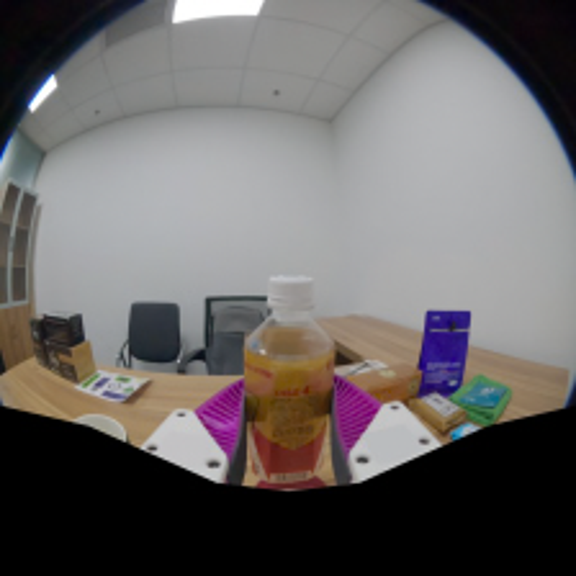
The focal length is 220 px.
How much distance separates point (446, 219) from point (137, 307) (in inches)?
71.69

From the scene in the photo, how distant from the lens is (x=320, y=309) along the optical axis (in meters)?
1.760

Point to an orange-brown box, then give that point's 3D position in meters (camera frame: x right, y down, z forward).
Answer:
[381,379], at (0.170, 0.170, 0.363)

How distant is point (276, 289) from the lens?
0.113 metres

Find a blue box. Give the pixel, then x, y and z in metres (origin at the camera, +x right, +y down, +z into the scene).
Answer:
(446, 351), at (0.340, 0.140, 0.384)

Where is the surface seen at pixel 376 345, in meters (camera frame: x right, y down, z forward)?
(0.341, 0.231, 0.811)

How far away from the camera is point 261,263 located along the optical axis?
1615 millimetres

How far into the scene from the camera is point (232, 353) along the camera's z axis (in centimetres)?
107.6

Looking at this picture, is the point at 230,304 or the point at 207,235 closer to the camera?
the point at 230,304

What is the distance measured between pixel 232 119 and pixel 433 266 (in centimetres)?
187.4

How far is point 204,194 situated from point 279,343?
165.3cm

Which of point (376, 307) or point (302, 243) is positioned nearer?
point (376, 307)

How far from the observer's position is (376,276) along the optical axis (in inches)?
53.45

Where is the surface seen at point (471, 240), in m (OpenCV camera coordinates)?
(0.748, -0.190, 0.672)

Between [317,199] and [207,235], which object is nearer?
[207,235]

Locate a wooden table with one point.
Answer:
(528,387)

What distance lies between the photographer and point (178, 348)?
1256mm

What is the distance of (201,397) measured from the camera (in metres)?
0.428

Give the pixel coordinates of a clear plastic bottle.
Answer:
(289,381)

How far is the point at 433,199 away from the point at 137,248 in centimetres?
185.5

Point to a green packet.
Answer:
(484, 397)

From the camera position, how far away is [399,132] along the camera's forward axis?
0.957 m
